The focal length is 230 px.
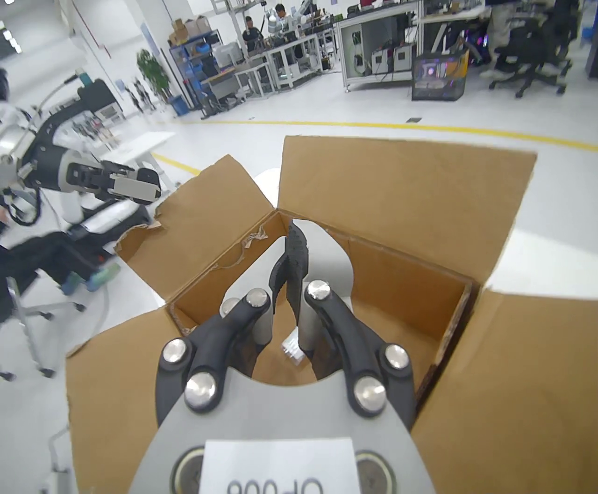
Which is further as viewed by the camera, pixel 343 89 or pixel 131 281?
pixel 343 89

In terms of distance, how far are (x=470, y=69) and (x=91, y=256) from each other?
4.41 metres

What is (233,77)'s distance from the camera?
4.15 metres

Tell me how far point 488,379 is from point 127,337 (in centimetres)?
34.8

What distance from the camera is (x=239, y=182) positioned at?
0.36m

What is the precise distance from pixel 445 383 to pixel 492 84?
3.12 m

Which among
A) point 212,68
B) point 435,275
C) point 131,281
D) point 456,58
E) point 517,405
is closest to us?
point 517,405

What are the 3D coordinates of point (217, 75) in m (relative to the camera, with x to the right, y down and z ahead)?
(-1.328, -2.998, 3.931)

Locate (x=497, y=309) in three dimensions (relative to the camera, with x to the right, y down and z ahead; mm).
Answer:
(172, 57, 176)

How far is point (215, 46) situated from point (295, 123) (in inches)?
108.26

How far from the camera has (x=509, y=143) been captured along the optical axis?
1.45 meters

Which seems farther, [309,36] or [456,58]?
[309,36]

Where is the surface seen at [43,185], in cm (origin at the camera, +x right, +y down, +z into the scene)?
(-30.4, -6.9, 25.6)

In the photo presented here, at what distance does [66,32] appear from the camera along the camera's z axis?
12.499 ft

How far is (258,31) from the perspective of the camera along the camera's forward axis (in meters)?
3.89

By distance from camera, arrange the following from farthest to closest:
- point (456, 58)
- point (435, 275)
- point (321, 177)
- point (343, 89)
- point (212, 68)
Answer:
point (212, 68)
point (343, 89)
point (456, 58)
point (321, 177)
point (435, 275)

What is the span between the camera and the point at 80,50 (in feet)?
13.32

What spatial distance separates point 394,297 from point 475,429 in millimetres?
190

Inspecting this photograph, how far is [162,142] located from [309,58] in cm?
372.3

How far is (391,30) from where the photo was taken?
2.69m

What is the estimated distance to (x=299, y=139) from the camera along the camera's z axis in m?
0.34

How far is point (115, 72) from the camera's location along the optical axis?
4.40 m

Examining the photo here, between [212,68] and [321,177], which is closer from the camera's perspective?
[321,177]
